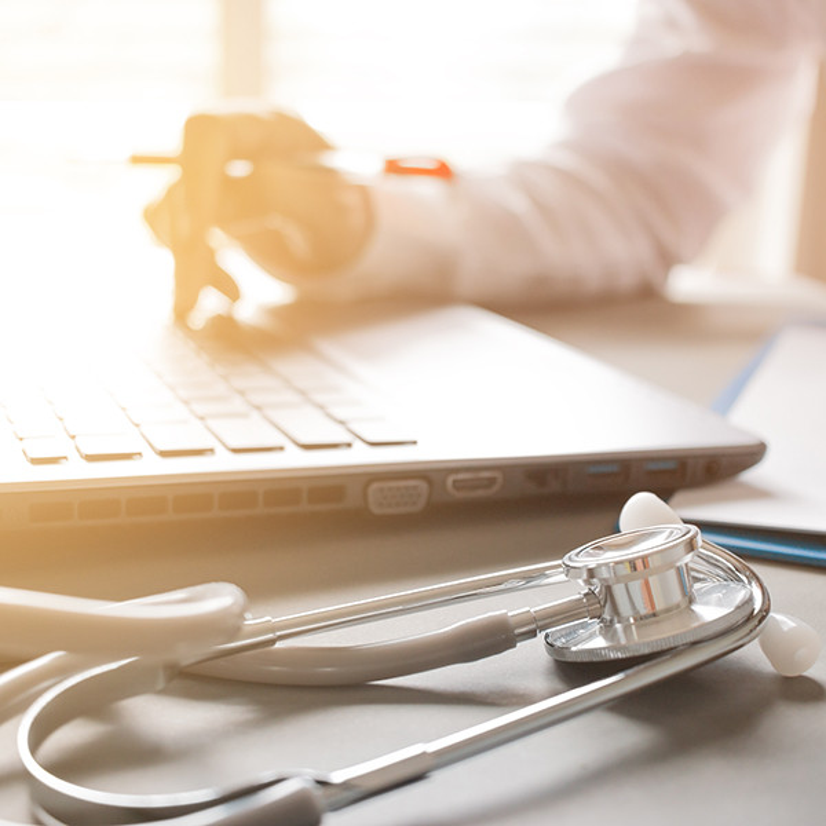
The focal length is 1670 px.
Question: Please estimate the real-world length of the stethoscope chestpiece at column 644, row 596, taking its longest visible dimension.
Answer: 4.3 cm

